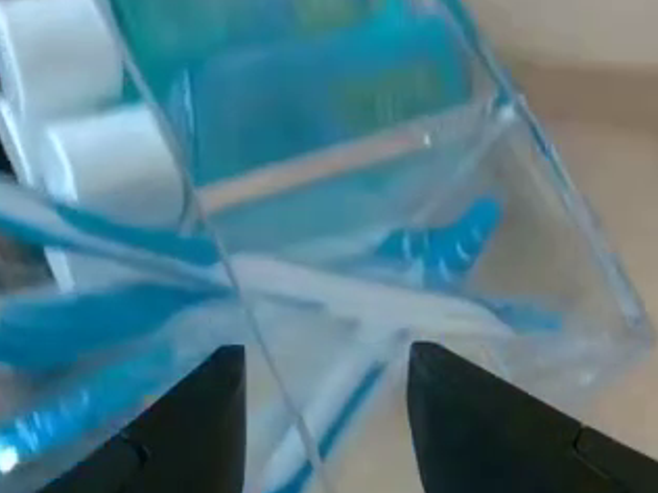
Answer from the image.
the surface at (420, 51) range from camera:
6 in.
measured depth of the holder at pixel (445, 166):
6 in.
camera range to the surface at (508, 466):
3 in.
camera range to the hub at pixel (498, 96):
Not in frame.
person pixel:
Person not found.
